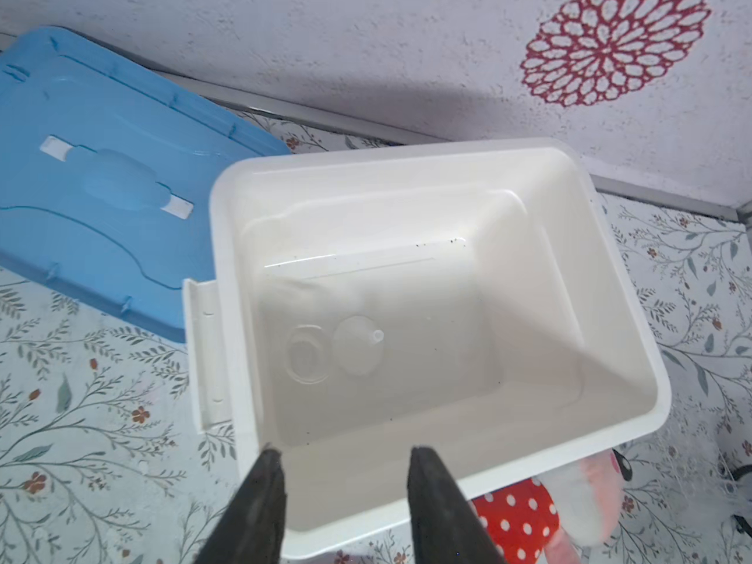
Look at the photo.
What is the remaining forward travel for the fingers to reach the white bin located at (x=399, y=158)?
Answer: 0.247 metres more.
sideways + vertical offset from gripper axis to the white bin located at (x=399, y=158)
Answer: Go 0.042 metres to the right and 0.007 metres up.
